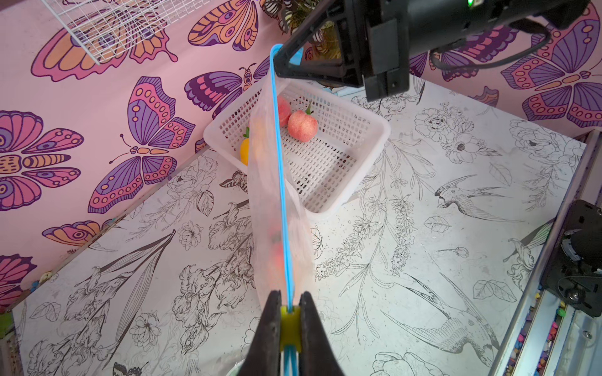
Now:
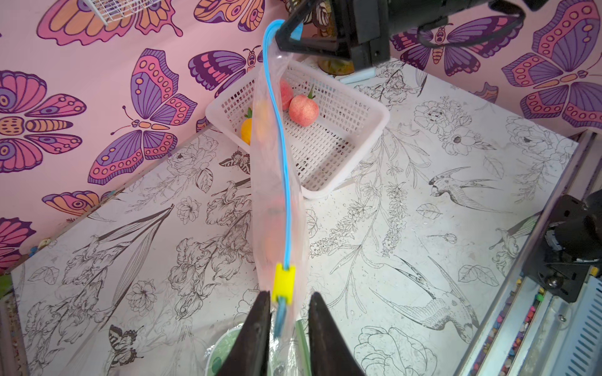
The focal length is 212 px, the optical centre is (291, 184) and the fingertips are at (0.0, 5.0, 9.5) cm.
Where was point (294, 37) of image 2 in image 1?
[294, 62]
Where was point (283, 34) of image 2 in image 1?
[282, 60]
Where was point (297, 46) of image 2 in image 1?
[298, 72]
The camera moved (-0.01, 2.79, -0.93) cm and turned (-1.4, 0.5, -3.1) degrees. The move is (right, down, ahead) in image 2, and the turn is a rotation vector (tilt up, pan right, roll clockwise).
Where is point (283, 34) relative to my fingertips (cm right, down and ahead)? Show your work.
Match in image 1: (282, 60)
Lens distortion: small, but non-square pixels can throw off triangulation
Depth ~ 20.5 cm
Right of the camera ~ -0.8 cm
Down from the camera ~ -13.6 cm
Offset = (right, down, depth) - fingertips = (-0.8, -13.6, 20.5) - (0.0, 5.0, 9.5) = (-0.8, -18.6, 11.0) cm
Is that point where the fingertips would close? no
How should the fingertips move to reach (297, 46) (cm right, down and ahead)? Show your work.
Match in image 1: (298, 72)
Lens distortion: small, but non-square pixels can throw off triangulation
Depth ~ 20.9 cm
Right of the camera ~ 0.7 cm
Down from the camera ~ -12.8 cm
Offset = (right, down, depth) - fingertips = (0.7, -12.8, 20.9) - (0.0, 5.0, 9.5) = (0.7, -17.8, 11.4) cm
Is that point where the fingertips would close? no
